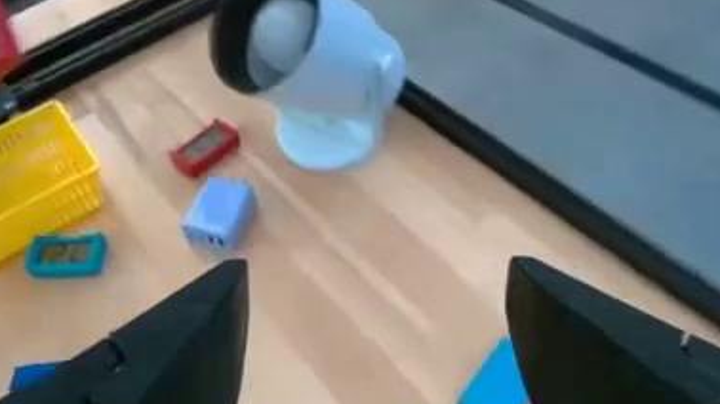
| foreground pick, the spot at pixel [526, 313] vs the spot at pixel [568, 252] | the spot at pixel [526, 313] |
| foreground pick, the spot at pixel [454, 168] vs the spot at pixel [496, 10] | the spot at pixel [454, 168] |
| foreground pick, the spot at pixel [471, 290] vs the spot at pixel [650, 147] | the spot at pixel [471, 290] |
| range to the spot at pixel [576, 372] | 0.085 meters |
